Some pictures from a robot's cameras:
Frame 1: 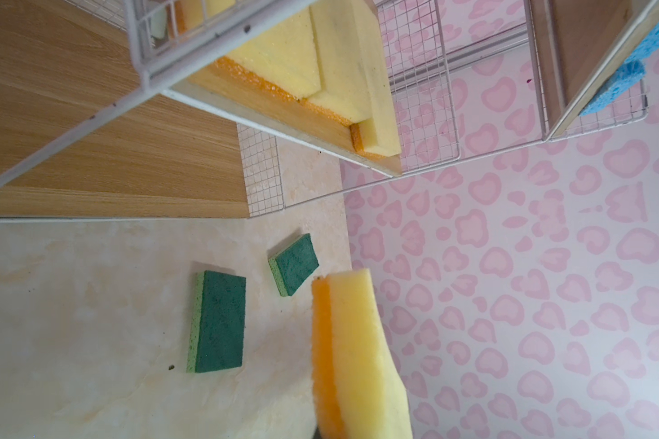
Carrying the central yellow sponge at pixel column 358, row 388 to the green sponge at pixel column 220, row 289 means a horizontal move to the left in the frame.
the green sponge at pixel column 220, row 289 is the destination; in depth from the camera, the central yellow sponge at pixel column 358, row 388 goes farther
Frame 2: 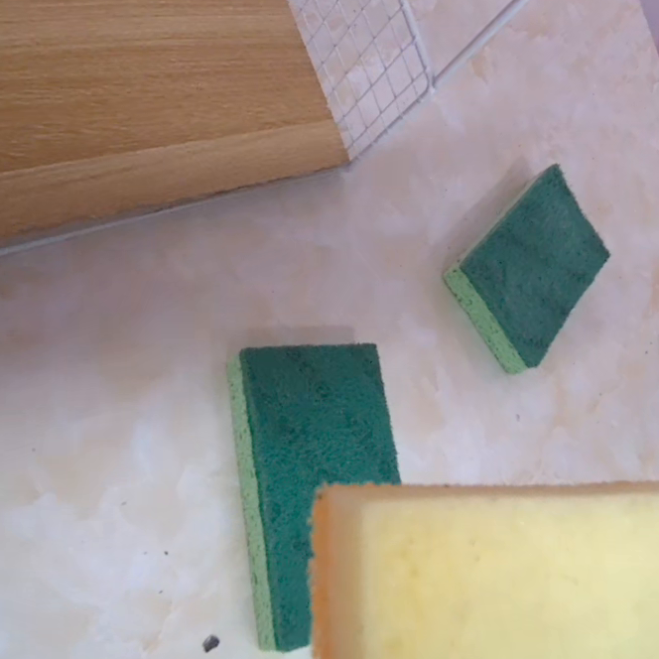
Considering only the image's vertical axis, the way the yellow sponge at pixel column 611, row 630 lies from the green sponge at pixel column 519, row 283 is down.
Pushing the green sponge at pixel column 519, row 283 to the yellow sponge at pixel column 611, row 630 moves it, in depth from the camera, closer
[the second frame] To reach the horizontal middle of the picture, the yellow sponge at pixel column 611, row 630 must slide left.
